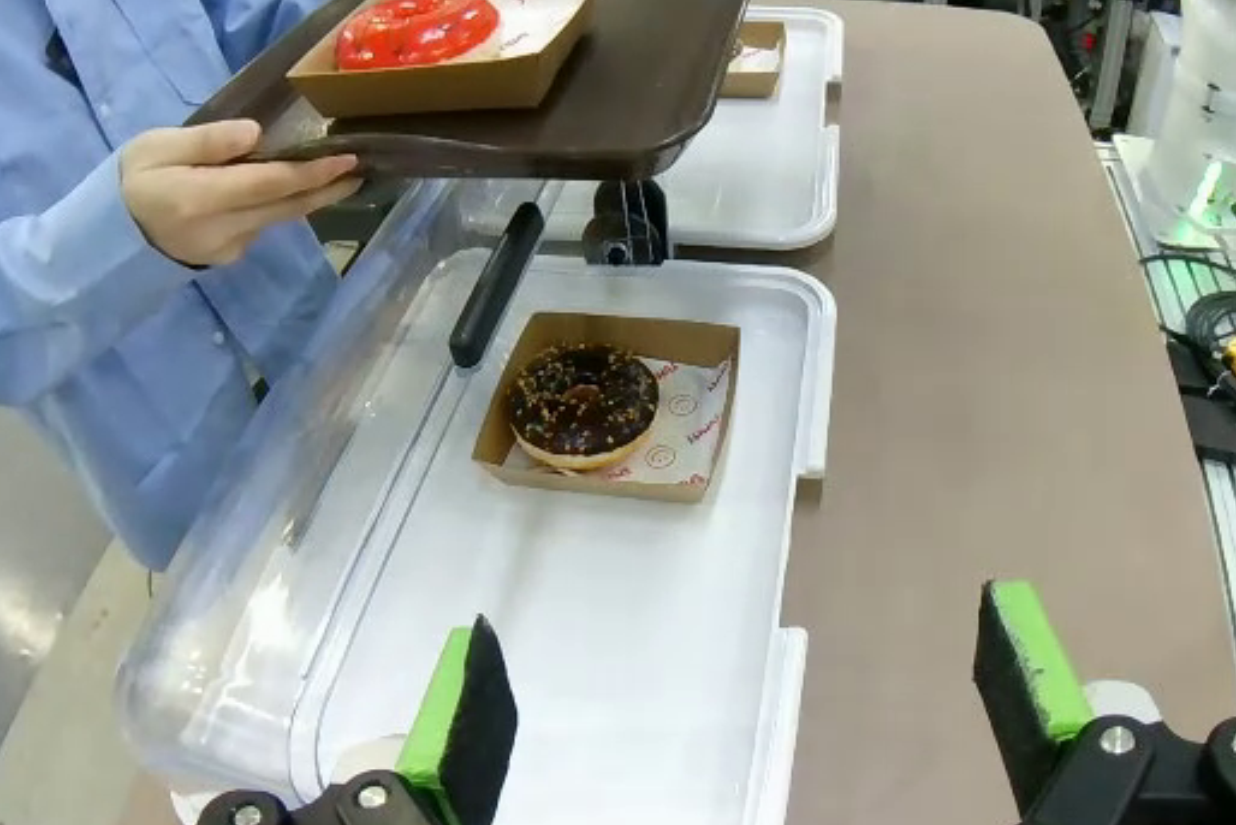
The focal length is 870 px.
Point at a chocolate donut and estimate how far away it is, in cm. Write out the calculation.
Pixel: (585, 400)
Opposite edges: (509, 419), (654, 378)
Apparent size = √((654 - 509)² + (419 - 378)²) = 151 px
Real size ≈ 9.5 cm
Distance from the camera = focal length × real size / apparent size = 870 × 9.5 / 151 = 54.7 cm
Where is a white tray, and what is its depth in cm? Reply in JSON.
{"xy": [619, 672], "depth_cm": 42.5}
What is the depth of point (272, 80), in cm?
49.6
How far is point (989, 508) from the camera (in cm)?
52.6
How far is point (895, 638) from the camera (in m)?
0.458
